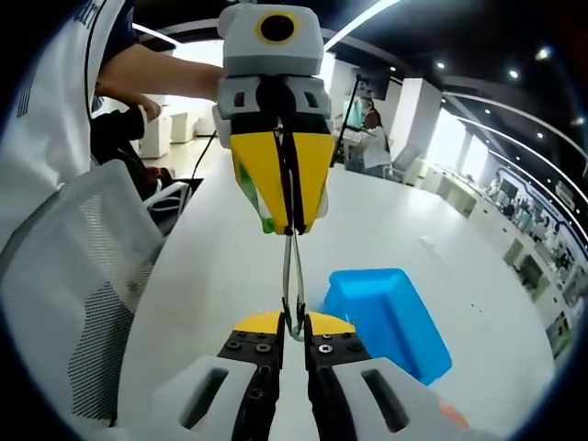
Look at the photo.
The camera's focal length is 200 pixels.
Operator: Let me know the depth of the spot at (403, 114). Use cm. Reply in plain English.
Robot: Along the camera's viewing axis, the spot at (403, 114) is 311.1 cm out.
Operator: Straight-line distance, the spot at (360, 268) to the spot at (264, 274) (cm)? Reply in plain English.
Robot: The estimated distance from the spot at (264, 274) to the spot at (360, 268) is 16.1 cm.
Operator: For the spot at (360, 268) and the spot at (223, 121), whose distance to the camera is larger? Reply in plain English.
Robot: Depth comparison of the spot at (360, 268) and the spot at (223, 121): the farther is the spot at (360, 268).
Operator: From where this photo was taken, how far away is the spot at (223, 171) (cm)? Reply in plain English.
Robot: The image puts the spot at (223, 171) at a depth of 54.0 cm.
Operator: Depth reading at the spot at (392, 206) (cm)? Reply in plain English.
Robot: The depth of the spot at (392, 206) is 57.0 cm.
